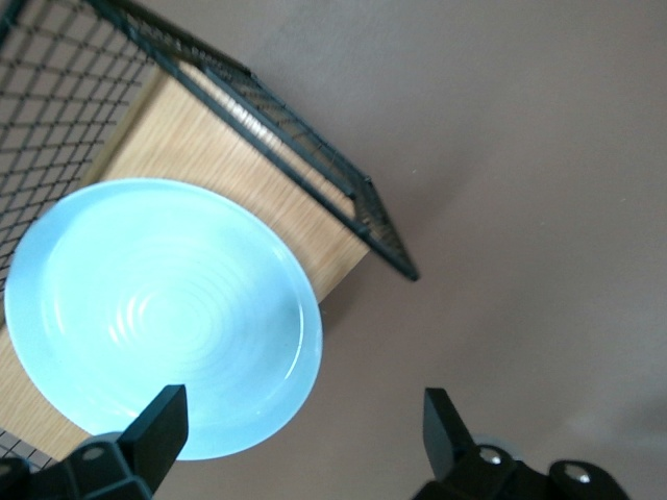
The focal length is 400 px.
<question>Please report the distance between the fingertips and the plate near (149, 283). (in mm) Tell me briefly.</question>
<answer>134 mm away.</answer>
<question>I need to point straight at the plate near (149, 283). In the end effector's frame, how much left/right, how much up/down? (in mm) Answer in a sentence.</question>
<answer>You'd move 101 mm left and 31 mm up.</answer>
